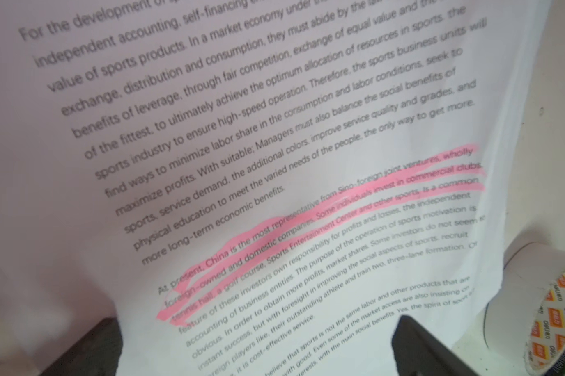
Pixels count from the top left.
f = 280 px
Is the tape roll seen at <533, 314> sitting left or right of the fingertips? right
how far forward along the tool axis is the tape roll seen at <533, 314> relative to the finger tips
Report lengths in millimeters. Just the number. 65
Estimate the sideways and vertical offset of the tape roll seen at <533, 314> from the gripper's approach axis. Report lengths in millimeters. right 192 and down 72
